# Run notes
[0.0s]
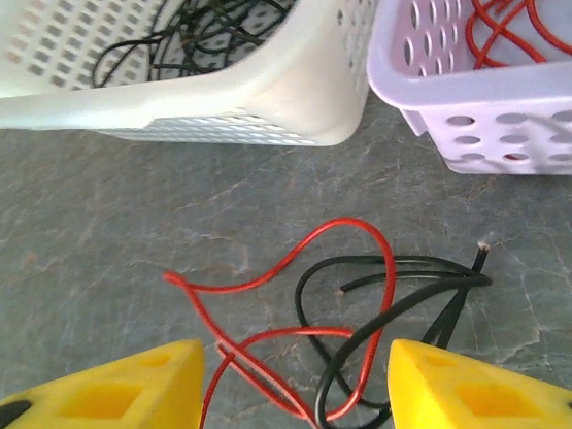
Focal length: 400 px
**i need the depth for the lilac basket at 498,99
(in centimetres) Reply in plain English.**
9.6 centimeters.

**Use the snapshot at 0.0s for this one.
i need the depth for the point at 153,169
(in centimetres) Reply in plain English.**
It's about 29.3 centimeters away.

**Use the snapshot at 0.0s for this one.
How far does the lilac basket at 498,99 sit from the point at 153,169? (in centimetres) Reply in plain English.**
My estimate is 24.6 centimeters.

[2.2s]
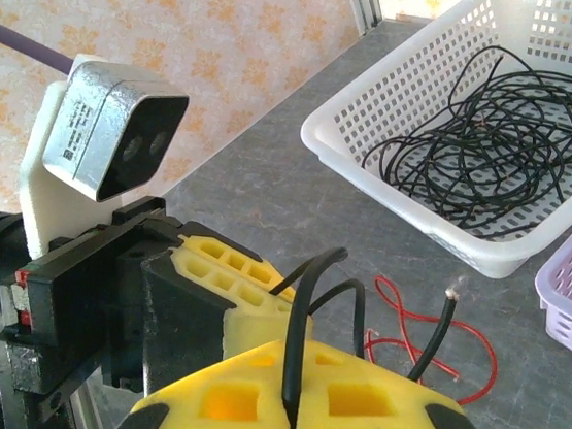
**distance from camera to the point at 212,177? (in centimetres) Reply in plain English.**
I'd estimate 61.3 centimeters.

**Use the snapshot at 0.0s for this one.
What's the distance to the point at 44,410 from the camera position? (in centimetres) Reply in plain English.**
About 6.3 centimeters.

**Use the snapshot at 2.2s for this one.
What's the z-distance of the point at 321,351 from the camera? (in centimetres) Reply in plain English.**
Close to 8.3 centimeters.

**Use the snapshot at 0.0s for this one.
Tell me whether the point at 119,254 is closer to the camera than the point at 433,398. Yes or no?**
no

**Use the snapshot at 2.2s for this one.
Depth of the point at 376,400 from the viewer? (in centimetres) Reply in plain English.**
Its depth is about 7.0 centimeters.

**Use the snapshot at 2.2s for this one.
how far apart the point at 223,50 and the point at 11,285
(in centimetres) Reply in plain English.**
Somewhere around 60.9 centimeters.

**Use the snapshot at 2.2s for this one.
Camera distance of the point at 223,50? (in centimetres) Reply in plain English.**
66.7 centimeters or so.

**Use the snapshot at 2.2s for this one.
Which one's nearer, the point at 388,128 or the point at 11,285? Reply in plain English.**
The point at 11,285 is nearer.

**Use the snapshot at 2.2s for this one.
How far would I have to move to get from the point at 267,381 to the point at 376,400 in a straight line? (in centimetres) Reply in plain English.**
That's roughly 1.9 centimeters.

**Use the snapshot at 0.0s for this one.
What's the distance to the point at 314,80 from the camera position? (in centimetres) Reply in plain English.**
Looks like 14.0 centimeters.

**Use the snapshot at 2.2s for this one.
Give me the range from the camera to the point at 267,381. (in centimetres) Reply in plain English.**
That's 7.1 centimeters.

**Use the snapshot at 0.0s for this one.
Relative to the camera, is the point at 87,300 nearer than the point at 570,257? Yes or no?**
no

